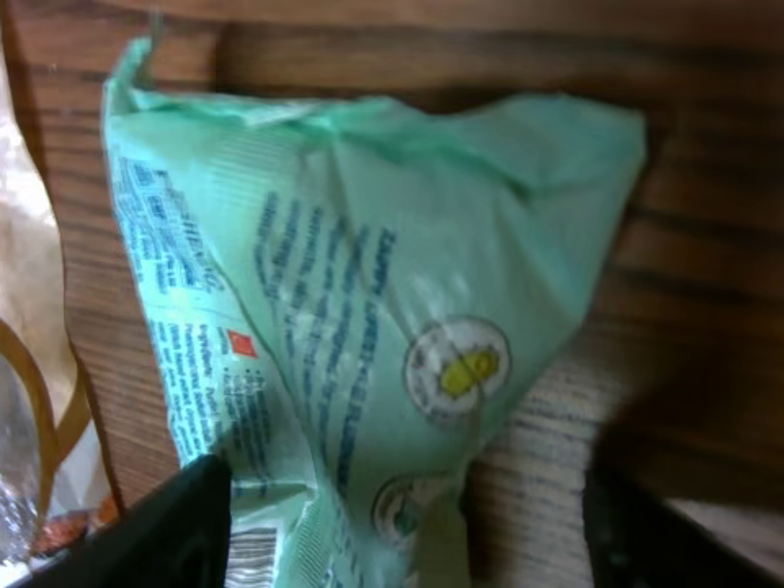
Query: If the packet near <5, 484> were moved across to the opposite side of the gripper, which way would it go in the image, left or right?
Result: right
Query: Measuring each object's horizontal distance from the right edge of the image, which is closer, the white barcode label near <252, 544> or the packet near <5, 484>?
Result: the white barcode label
